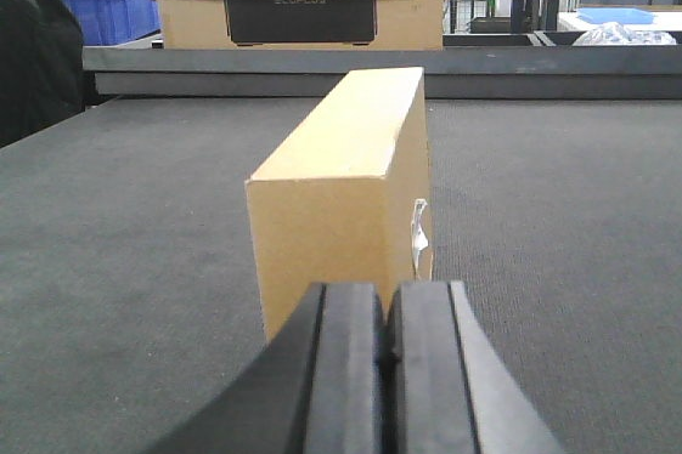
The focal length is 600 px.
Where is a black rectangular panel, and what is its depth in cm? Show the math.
Location: (302, 21)
Edge pixels: (228, 20), (376, 18)
Size in pixels = sqrt((376 - 228)^2 + (20 - 18)^2) = 148 px
Actual size ≈ 24.0 cm
Distance from the camera = focal length * actual size / size in pixels = 600 * 24.0 / 148 = 97.3 cm
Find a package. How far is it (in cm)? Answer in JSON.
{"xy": [347, 191], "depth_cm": 20.3}
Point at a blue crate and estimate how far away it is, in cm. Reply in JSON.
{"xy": [103, 7], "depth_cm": 159.0}
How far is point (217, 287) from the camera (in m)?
0.441
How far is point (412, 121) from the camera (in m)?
0.318
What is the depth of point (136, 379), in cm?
35.0
